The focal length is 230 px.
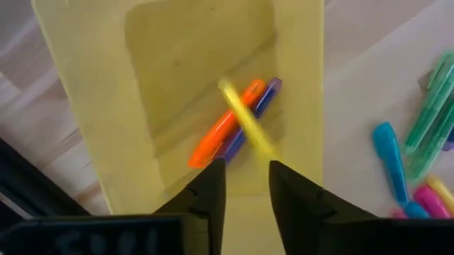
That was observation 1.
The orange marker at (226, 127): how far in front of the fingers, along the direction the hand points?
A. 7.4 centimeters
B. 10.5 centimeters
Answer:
A
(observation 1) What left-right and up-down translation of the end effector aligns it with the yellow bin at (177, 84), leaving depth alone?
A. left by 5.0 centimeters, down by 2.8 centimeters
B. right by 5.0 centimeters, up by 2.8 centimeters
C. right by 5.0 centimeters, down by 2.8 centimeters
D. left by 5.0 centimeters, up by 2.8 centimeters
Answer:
D
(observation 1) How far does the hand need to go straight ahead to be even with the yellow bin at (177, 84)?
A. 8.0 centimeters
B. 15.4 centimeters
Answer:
A
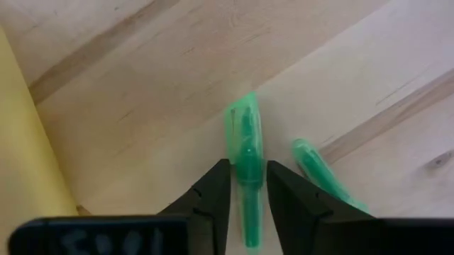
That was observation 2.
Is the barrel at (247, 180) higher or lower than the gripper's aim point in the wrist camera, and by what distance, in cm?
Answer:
down by 0.2 centimeters
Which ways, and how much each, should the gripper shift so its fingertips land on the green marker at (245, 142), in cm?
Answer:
left by 0.3 centimeters, up by 1.6 centimeters, back by 0.6 centimeters
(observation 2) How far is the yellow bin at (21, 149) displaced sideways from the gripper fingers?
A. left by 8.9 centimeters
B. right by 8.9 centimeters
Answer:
A
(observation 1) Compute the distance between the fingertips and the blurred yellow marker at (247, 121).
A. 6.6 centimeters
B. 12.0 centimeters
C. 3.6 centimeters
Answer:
A
